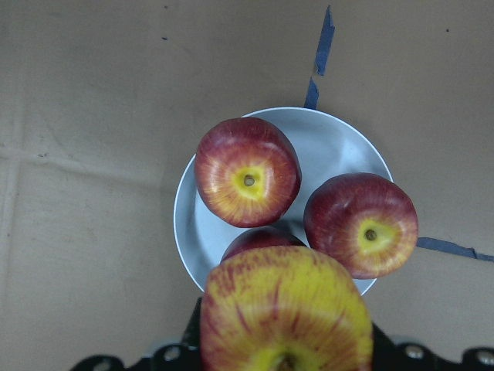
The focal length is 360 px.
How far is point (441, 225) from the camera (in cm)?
31.3
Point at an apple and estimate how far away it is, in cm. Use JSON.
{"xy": [248, 174], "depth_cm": 23.3}
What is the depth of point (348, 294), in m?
0.12
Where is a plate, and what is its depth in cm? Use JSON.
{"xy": [329, 147], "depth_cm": 29.5}
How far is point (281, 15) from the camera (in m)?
0.28
